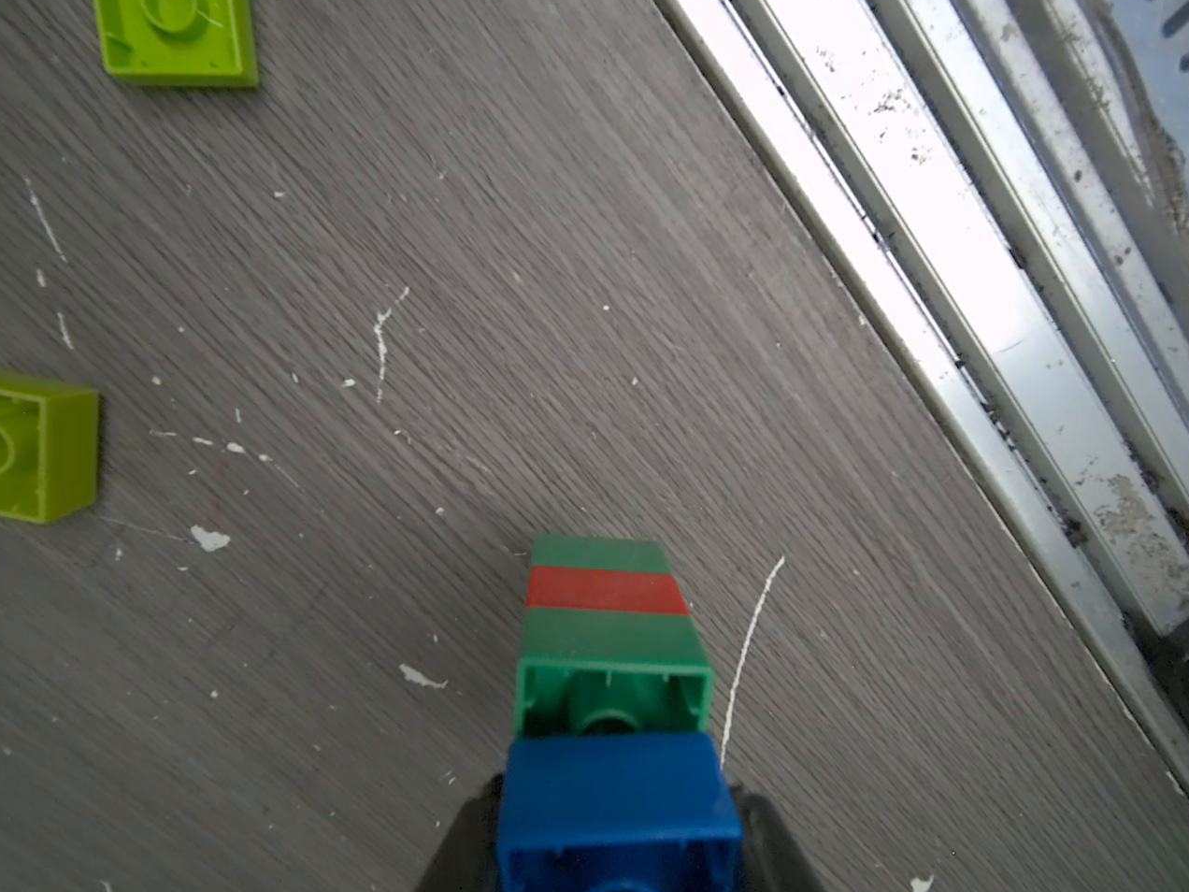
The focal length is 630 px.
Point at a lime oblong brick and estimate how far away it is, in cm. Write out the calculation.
Location: (1, 430)
Edges: (0, 516), (3, 372)
Span in pixels = sqrt((3 - 0)^2 + (516 - 372)^2) = 144 px
True span: about 3.5 cm
Distance from the camera = focal length * true span / span in pixels = 630 * 3.5 / 144 = 15.3 cm
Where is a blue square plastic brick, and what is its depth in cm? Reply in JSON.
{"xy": [618, 832], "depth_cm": 7.9}
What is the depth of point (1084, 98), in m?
0.178
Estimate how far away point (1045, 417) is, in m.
0.201
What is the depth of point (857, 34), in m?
0.172
